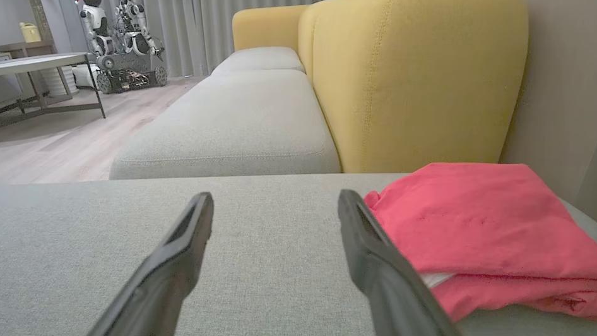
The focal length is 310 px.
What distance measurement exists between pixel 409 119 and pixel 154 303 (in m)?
0.623

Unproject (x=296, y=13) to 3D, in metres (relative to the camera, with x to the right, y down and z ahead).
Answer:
(-0.018, -1.346, 2.741)

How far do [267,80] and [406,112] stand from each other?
2.748ft

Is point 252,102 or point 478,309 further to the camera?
point 252,102

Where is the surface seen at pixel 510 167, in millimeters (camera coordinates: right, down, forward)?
(233, 0, 359)

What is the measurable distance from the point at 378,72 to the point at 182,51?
3603 millimetres

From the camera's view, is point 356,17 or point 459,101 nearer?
point 459,101

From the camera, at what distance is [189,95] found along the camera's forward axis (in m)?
1.175

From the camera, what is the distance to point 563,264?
266 mm

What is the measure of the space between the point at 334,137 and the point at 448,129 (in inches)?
12.06

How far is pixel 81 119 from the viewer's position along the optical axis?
2.231 m

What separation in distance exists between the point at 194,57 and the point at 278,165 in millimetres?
3461

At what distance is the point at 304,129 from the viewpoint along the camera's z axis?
80.8cm

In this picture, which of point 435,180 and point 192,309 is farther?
point 435,180

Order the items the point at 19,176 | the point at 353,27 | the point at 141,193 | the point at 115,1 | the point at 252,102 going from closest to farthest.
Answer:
the point at 141,193 < the point at 353,27 < the point at 252,102 < the point at 19,176 < the point at 115,1

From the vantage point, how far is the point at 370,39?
0.596 meters

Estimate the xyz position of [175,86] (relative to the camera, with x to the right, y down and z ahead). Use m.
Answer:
(-1.290, -0.861, 3.184)

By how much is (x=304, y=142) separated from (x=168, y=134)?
1.136ft

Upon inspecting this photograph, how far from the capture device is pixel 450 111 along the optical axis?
616 mm

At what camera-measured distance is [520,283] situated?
0.261 meters

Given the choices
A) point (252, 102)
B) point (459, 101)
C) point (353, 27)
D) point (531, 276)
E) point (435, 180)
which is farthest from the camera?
point (252, 102)

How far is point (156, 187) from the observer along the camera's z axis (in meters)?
0.500

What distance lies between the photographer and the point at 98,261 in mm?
325
